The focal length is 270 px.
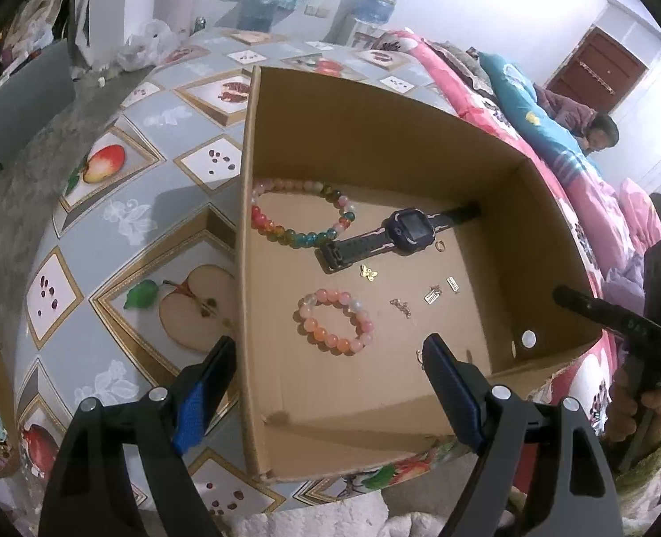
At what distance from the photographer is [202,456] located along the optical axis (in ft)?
0.439

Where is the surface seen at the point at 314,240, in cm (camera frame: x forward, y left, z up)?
(22.3, 1.3, 2.3)

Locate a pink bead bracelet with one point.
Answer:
[335,321]

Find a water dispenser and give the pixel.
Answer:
(381, 3)

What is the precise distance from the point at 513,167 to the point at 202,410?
356 mm

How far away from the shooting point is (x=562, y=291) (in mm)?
175

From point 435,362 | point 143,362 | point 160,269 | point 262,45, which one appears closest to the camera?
point 435,362

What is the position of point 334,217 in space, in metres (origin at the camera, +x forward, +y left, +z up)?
(0.244, -0.004, 0.046)

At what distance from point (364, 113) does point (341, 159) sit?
5.3 centimetres

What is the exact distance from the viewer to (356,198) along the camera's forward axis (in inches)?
10.36

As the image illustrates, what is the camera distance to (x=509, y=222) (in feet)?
0.895

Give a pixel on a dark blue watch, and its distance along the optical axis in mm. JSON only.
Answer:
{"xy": [407, 232], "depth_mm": 248}

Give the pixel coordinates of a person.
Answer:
(598, 134)

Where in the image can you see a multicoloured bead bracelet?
[300,217]

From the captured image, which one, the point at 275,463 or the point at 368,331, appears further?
the point at 368,331

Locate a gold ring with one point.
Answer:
(440, 245)

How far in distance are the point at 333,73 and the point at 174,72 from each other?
277 millimetres

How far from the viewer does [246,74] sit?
0.325 meters

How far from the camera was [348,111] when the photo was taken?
0.616ft

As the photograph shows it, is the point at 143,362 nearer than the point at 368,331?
Yes

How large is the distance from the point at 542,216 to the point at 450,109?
33.2 cm

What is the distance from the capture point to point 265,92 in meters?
0.162

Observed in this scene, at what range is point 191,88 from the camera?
0.275 m
